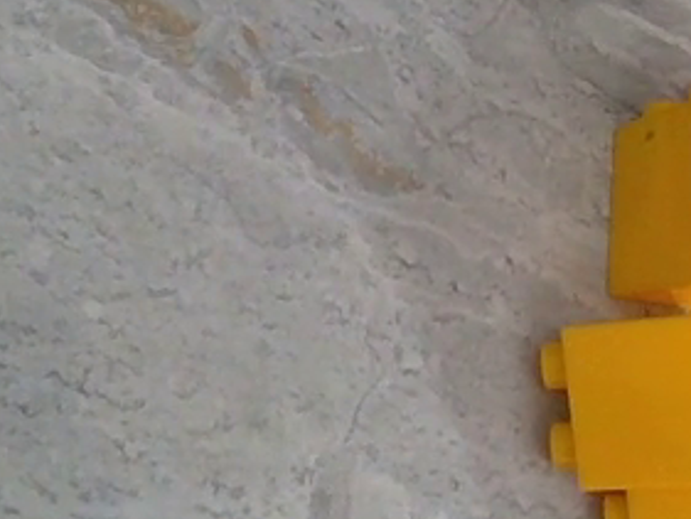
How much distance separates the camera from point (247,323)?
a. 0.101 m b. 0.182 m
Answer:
b. 0.182 m
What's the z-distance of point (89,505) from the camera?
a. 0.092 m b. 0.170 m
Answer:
b. 0.170 m
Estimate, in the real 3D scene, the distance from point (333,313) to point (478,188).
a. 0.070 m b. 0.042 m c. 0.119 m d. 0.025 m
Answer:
b. 0.042 m
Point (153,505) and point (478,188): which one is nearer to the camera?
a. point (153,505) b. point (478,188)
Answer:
a. point (153,505)
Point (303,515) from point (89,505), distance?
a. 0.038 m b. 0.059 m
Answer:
a. 0.038 m
